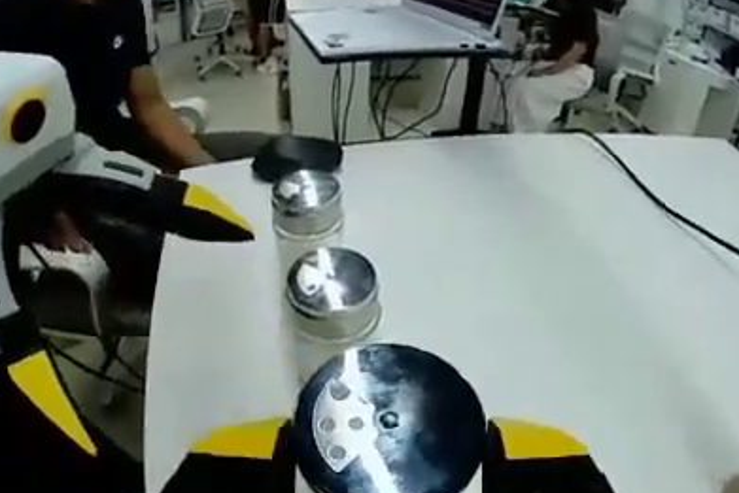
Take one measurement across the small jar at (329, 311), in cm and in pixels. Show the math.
Real span ≈ 4.2 cm
Endpoints: (291, 318), (378, 304)
Span in the image = √((378 − 291)² + (318 − 304)²) = 88 px
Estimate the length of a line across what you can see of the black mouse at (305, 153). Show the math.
Real span ≈ 9.8 cm
Endpoints: (255, 163), (340, 147)
Span in the image = √((340 − 255)² + (163 − 147)²) = 86 px
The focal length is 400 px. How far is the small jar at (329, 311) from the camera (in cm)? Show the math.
Distance = focal length × real span ÷ span in the image = 400 × 4.2 ÷ 88 = 19.1 cm
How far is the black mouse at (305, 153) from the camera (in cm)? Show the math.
Distance = focal length × real span ÷ span in the image = 400 × 9.8 ÷ 86 = 45.6 cm
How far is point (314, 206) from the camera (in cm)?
23.3
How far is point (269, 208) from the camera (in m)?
0.375
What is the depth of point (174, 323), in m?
0.261
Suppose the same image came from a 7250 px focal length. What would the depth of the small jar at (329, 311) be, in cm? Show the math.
Distance = focal length × real span ÷ span in the image = 7250 × 4.2 ÷ 88 = 346.0 cm
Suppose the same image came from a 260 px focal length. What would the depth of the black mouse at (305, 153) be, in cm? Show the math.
Distance = focal length × real span ÷ span in the image = 260 × 9.8 ÷ 86 = 29.6 cm
